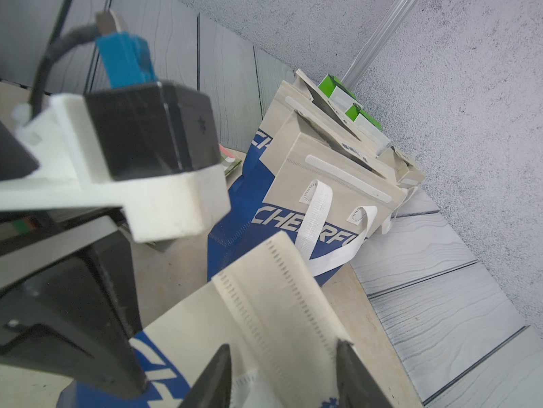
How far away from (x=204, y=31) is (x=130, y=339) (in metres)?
0.553

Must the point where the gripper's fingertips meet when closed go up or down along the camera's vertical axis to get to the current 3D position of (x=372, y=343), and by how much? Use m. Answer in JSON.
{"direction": "down", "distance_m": 0.218}

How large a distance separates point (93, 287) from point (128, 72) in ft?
0.291

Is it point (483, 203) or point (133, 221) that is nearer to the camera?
point (133, 221)

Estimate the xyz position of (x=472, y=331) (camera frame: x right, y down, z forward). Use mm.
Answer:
(388, 227, 401)

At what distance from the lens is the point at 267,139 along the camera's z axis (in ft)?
1.237

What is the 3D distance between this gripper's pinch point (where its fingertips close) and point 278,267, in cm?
3.1

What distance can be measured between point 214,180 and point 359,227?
0.912ft

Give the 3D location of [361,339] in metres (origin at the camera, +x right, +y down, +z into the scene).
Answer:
(0.187, 0.260, 0.446)

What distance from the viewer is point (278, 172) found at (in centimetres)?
24.4

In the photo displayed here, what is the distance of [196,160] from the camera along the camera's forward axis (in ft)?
0.253

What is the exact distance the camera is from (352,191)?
0.282 m

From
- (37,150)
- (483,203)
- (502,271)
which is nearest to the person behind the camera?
(37,150)

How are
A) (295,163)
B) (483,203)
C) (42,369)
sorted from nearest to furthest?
(42,369)
(295,163)
(483,203)

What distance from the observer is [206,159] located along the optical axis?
8.4 centimetres

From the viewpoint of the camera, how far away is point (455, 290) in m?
0.432

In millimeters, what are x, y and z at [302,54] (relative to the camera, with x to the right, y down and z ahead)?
(82, -352, 596)

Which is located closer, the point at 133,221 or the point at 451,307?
the point at 133,221

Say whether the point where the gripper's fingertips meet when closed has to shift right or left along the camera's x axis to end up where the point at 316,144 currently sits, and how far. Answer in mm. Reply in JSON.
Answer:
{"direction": "right", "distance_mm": 41}

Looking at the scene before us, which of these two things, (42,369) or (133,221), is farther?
(42,369)

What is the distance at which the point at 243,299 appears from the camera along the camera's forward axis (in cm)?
9.4

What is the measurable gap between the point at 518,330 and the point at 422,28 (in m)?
0.628

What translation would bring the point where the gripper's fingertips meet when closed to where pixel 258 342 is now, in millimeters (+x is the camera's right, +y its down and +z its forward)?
(-12, -2, 1)

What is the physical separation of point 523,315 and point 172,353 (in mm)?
567

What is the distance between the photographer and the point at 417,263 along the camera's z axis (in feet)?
1.599

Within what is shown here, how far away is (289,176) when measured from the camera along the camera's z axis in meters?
0.249

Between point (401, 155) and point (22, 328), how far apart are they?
511 millimetres
